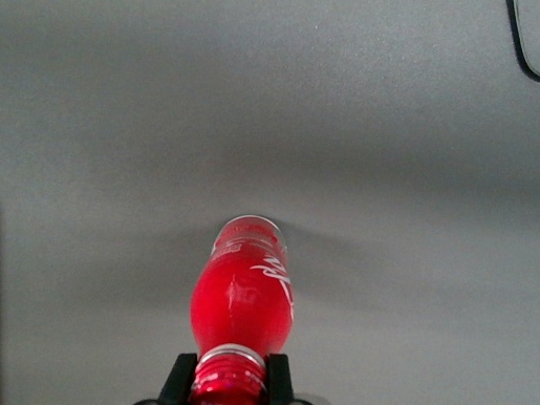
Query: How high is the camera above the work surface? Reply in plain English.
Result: It's 29.4 centimeters up.
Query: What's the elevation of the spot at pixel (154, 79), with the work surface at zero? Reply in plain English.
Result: Its height is 0.0 centimeters.
